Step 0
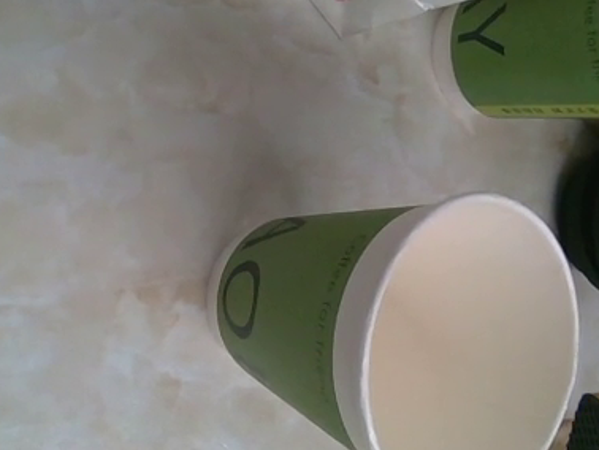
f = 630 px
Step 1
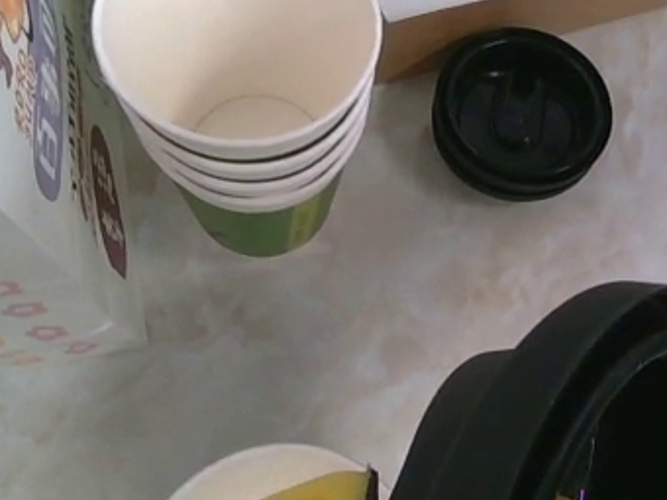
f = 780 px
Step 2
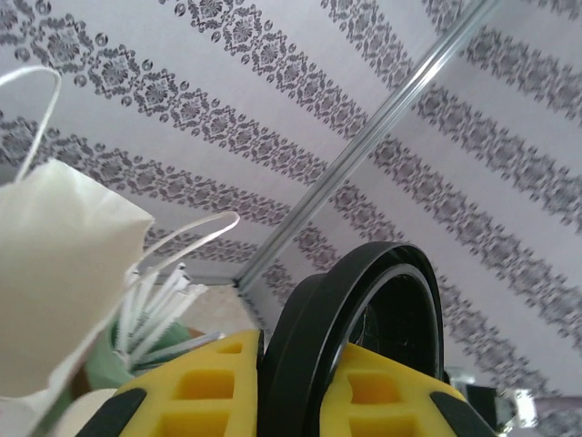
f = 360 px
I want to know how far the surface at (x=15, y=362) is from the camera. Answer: I'd estimate 42.0 cm.
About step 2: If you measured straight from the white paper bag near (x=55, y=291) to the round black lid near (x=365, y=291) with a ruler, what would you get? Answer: Best guess: 41.3 cm.
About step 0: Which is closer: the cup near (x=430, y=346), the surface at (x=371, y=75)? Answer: the cup near (x=430, y=346)
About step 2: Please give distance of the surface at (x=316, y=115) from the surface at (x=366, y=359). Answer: approx 65.8 cm
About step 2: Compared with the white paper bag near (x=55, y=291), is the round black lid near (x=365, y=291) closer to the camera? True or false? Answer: true
